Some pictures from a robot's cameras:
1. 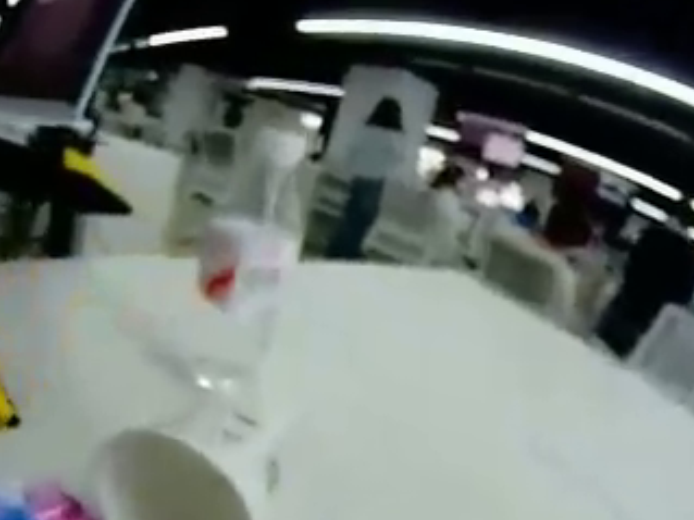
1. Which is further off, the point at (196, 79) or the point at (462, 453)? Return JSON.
{"result": "point at (196, 79)"}
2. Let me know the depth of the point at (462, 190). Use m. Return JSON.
{"result_m": 3.52}
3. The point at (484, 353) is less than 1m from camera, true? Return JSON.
{"result": true}
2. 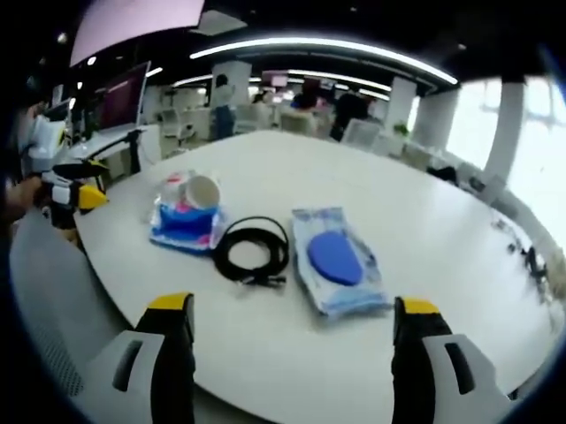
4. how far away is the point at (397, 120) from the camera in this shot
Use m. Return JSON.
{"result_m": 4.26}
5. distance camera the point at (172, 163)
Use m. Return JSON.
{"result_m": 0.54}
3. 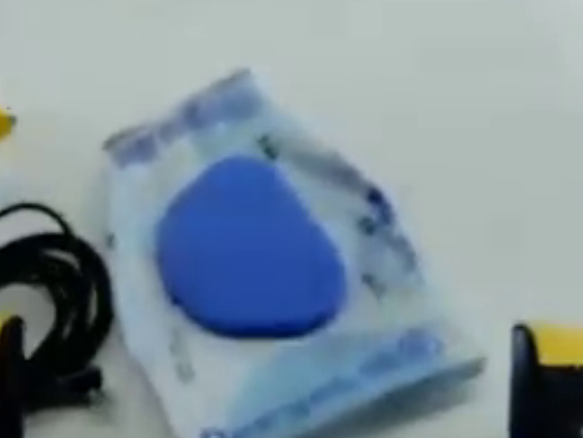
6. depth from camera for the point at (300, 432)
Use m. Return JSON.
{"result_m": 0.14}
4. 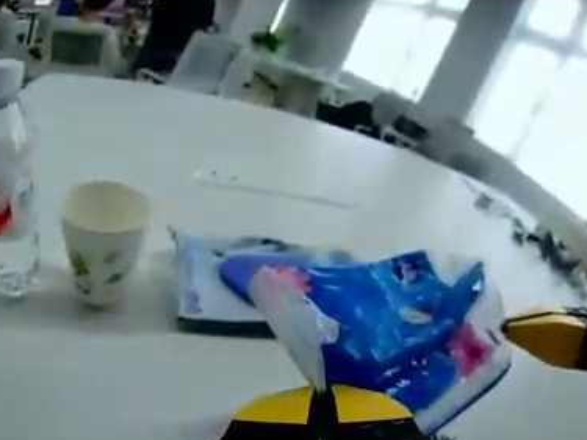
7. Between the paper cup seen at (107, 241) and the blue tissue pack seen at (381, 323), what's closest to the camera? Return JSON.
{"result": "blue tissue pack"}
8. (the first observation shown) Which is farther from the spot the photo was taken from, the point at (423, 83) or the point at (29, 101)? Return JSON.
{"result": "point at (423, 83)"}
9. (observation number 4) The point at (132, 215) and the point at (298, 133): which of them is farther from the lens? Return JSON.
{"result": "point at (298, 133)"}
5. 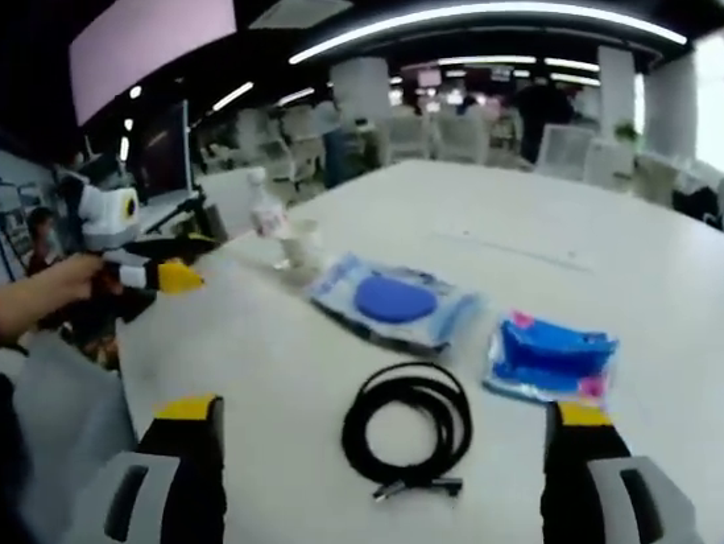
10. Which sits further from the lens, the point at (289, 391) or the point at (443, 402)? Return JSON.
{"result": "point at (289, 391)"}
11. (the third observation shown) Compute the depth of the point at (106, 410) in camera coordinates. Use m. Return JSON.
{"result_m": 0.18}
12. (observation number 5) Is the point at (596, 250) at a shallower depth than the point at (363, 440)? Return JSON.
{"result": false}
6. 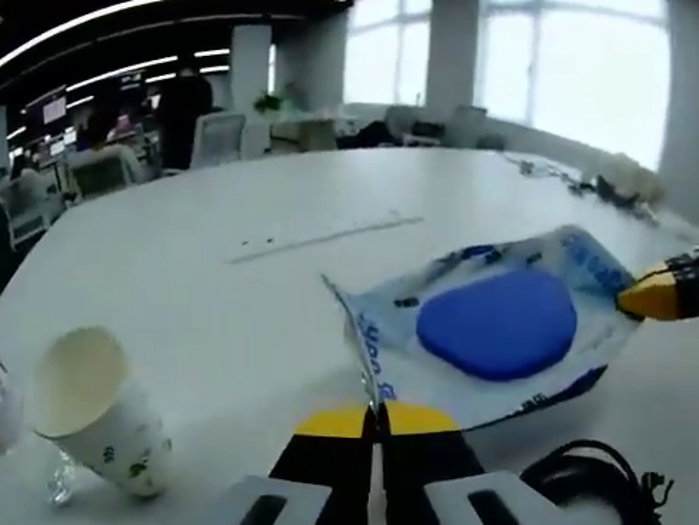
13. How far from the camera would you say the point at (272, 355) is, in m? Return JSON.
{"result_m": 0.21}
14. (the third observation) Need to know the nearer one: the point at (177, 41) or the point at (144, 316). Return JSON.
{"result": "point at (144, 316)"}
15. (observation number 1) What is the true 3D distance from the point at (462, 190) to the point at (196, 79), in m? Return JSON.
{"result_m": 3.54}
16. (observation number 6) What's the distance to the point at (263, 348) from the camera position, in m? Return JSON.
{"result_m": 0.22}
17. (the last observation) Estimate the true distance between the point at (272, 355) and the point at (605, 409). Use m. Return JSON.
{"result_m": 0.26}
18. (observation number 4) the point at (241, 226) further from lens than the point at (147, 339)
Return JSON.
{"result": true}
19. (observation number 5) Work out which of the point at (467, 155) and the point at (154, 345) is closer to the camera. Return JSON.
{"result": "point at (154, 345)"}
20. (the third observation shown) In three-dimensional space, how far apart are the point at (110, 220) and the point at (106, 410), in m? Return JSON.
{"result_m": 0.10}
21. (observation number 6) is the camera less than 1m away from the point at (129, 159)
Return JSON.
{"result": false}
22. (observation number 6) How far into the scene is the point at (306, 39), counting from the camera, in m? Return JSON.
{"result_m": 4.53}
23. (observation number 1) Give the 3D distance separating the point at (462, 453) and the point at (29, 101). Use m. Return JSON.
{"result_m": 0.62}
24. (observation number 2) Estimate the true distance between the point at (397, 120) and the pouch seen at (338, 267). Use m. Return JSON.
{"result_m": 5.74}
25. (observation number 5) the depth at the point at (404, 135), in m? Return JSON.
{"result_m": 2.68}
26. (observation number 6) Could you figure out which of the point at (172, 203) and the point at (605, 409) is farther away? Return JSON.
{"result": "point at (172, 203)"}
